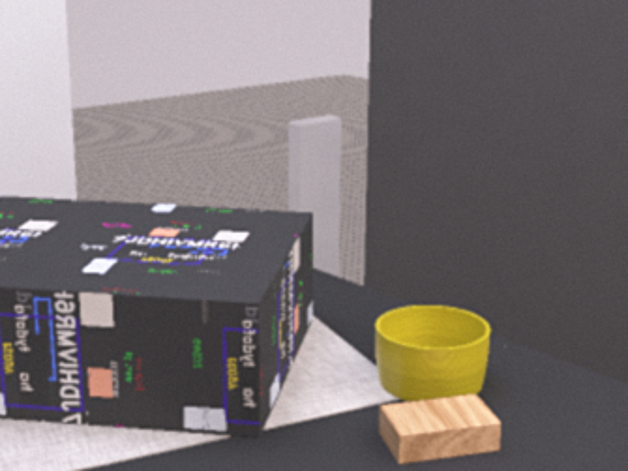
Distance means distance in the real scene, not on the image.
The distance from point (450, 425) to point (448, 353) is 0.067 m.
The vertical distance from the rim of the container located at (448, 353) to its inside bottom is 0.040 m.
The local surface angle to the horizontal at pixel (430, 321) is 88°.
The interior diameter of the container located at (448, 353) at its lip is 0.075 m.
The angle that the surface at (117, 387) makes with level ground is 90°.
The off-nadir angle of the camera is 72°.
